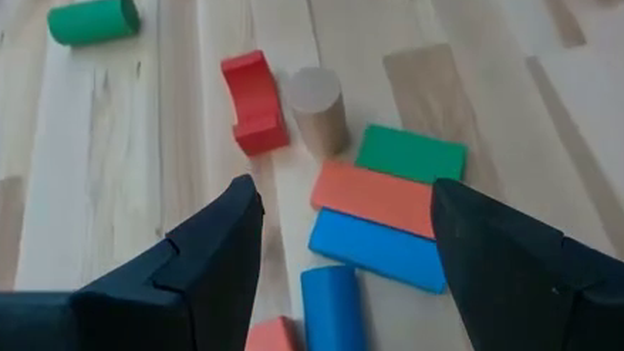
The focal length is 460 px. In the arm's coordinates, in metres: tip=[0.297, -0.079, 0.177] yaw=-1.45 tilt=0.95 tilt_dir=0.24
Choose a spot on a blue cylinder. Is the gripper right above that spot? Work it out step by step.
Blue cylinder: pixel (330, 316)
Where the gripper would land: (376, 329)
Gap right in the picture ≈ -0.021 m
Gap up in the picture ≈ 0.002 m
Picture right, in the arm's axes = (cos(yaw), sin(yaw)) = (cos(-1.45), sin(-1.45)) = (0.121, -0.993)
Picture up, in the arm's axes = (-sin(yaw), cos(yaw)) = (0.993, 0.121)
Move = gap right · picture right + gap up · picture up = -0.021 · (0.121, -0.993) + 0.002 · (0.993, 0.121) = (-0.001, 0.021) m
New position = tip + move = (0.297, -0.079) + (-0.001, 0.021) = (0.296, -0.058) m
Length of the move = √((-0.001)² + 0.021²) = 0.021 m
Lined up (within 0.02 m)? 0.021 ≥ 0.02, so no
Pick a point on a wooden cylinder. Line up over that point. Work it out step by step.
Wooden cylinder: pixel (317, 110)
Where the gripper would land: (376, 329)
Gap right in the picture ≈ -0.018 m
Gap up in the picture ≈ 0.097 m
Picture right, in the arm's axes = (cos(yaw), sin(yaw)) = (cos(-1.45), sin(-1.45)) = (0.121, -0.993)
Picture up, in the arm's axes = (-sin(yaw), cos(yaw)) = (0.993, 0.121)
Move = gap right · picture right + gap up · picture up = -0.018 · (0.121, -0.993) + 0.097 · (0.993, 0.121) = (0.094, 0.030) m
New position = tip + move = (0.297, -0.079) + (0.094, 0.030) = (0.391, -0.049) m
Length of the move = √(0.094² + 0.030²) = 0.099 m
Lined up already (within 0.02 m)? 0.099 ≥ 0.02, so no
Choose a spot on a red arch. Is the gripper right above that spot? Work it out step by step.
Red arch: pixel (253, 103)
Where the gripper would land: (376, 329)
Gap right in the picture ≈ -0.068 m
Gap up in the picture ≈ 0.139 m
Picture right, in the arm's axes = (cos(yaw), sin(yaw)) = (cos(-1.45), sin(-1.45)) = (0.121, -0.993)
Picture up, in the arm's axes = (-sin(yaw), cos(yaw)) = (0.993, 0.121)
Move = gap right · picture right + gap up · picture up = -0.068 · (0.121, -0.993) + 0.139 · (0.993, 0.121) = (0.130, 0.084) m
New position = tip + move = (0.297, -0.079) + (0.130, 0.084) = (0.427, 0.005) m
Length of the move = √(0.130² + 0.084²) = 0.155 m
Lined up (within 0.02 m)? 0.155 ≥ 0.02, so no
